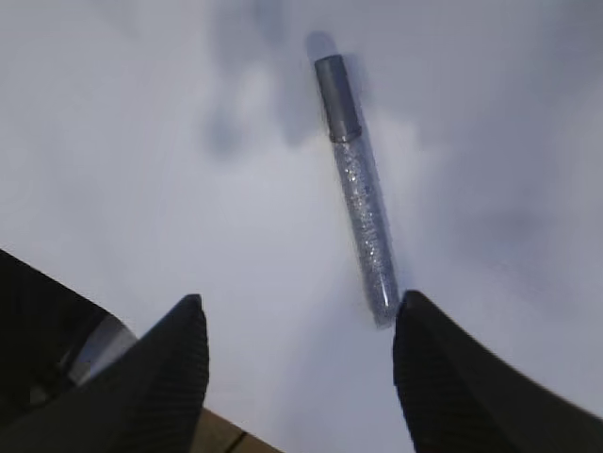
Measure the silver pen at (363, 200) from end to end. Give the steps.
Real size ≈ 12.8 cm
Opposite edges: (330, 54), (392, 323)
Size in the image = √((392 − 330)² + (323 − 54)²) = 276 px
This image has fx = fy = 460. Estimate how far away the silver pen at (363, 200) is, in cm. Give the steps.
Depth = focal length × real size ÷ size in the image = 460 × 12.8 ÷ 276 = 21.3 cm
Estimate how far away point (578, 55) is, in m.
0.18
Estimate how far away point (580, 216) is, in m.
0.21
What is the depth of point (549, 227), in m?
0.21
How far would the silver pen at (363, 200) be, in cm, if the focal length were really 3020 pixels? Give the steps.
Depth = focal length × real size ÷ size in the image = 3020 × 12.8 ÷ 276 = 140.1 cm
